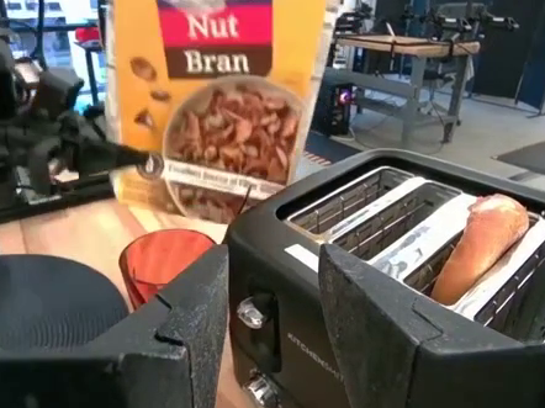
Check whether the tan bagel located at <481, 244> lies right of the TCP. yes
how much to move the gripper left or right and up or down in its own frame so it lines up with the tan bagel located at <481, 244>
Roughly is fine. The gripper should go 141 mm right and 62 mm down.
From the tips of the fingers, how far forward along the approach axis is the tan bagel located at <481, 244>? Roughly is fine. Still 131 mm.
